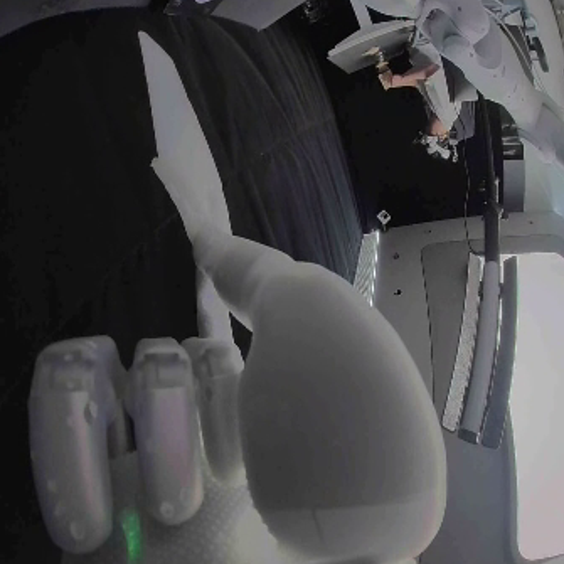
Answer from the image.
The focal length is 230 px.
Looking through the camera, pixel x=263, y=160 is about 1128 mm away.
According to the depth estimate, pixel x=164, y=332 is 594 mm from the camera.
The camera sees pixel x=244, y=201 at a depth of 985 mm.
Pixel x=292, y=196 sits 1365 mm from the camera.
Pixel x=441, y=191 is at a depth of 2460 mm.
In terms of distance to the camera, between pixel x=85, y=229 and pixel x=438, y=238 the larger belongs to pixel x=438, y=238.
